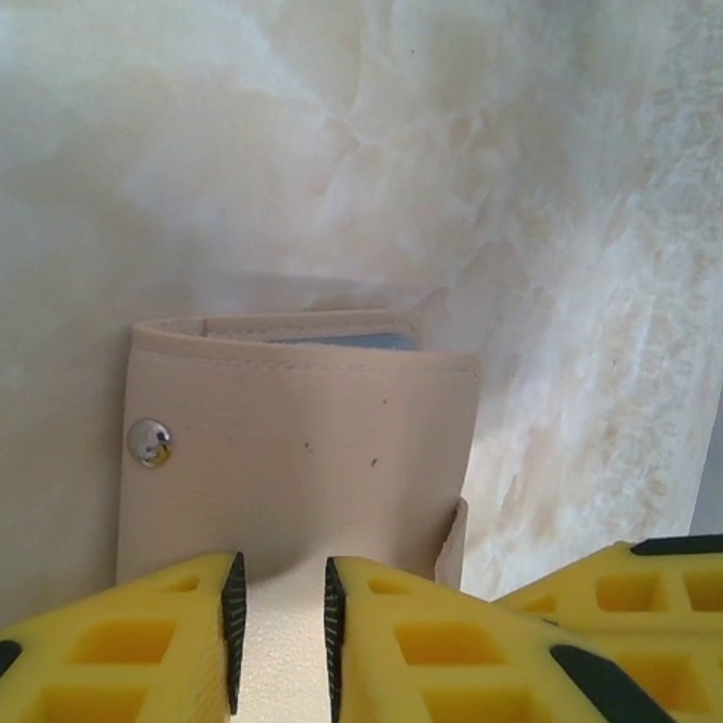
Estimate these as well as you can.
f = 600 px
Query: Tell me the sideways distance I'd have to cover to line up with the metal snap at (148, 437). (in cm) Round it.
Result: 2 cm to the left
